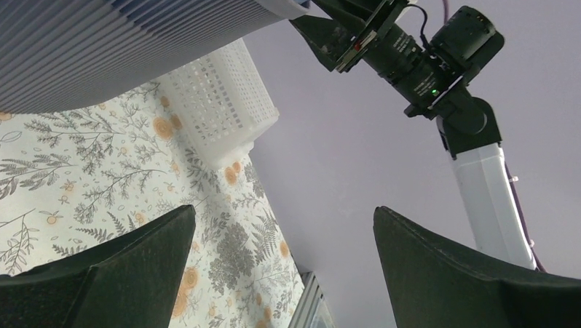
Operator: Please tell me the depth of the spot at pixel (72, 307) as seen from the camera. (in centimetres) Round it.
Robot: About 6 centimetres.
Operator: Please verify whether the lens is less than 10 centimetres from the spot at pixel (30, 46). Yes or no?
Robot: No.
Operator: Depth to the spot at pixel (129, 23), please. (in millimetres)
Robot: About 241 millimetres.
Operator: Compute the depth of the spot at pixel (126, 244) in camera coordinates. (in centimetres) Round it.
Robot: About 9 centimetres.
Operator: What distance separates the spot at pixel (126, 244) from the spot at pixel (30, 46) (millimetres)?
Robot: About 242 millimetres.
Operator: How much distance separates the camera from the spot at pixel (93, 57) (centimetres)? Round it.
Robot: About 27 centimetres.
